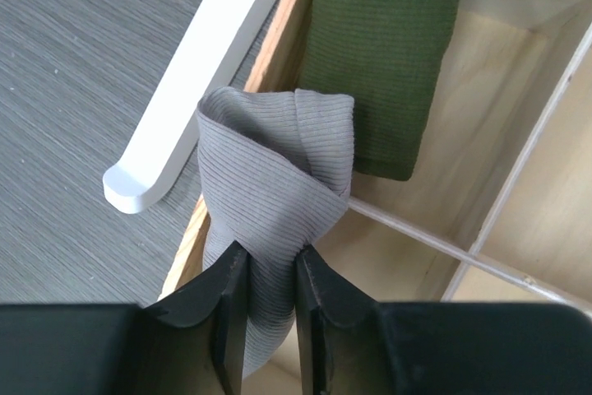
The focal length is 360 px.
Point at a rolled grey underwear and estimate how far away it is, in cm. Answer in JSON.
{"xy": [275, 173], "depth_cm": 11.8}
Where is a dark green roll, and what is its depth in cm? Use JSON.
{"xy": [377, 74], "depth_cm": 13.7}
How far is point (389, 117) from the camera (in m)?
0.14
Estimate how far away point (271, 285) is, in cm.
12.3
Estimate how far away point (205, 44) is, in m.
0.20
